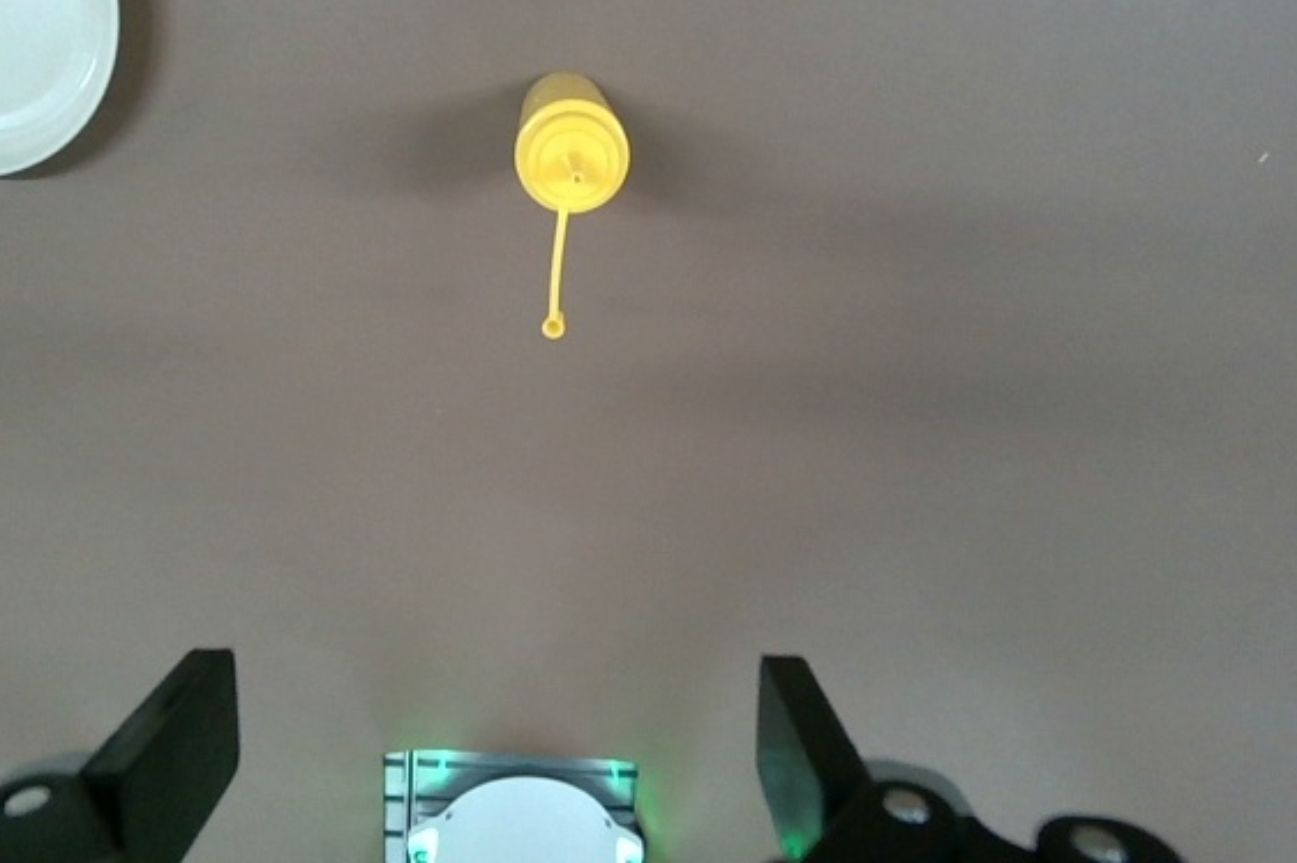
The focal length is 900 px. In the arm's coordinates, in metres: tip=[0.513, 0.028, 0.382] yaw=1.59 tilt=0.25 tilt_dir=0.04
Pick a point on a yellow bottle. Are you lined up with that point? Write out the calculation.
Yellow bottle: at (571, 151)
Going straight down, the gripper lands at: (535, 218)
Error right in the image ≈ 0.017 m
Error up in the image ≈ 0.061 m
Image right, in the arm's axes = (cos(yaw), sin(yaw)) = (cos(1.59), sin(1.59)) = (-0.019, 1.000)
Image up, in the arm's axes = (-sin(yaw), cos(yaw)) = (-1.000, -0.019)
Move = error right × image right + error up × image up = 0.017 × (-0.019, 1.000) + 0.061 × (-1.000, -0.019) = (-0.061, 0.016) m
Goal = tip + move = (0.513, 0.028) + (-0.061, 0.016) = (0.452, 0.044) m
Distance to move = √((-0.061)² + 0.016²) = 0.063 m
Lined up (within 0.02 m)? 0.063 ≥ 0.02, so no
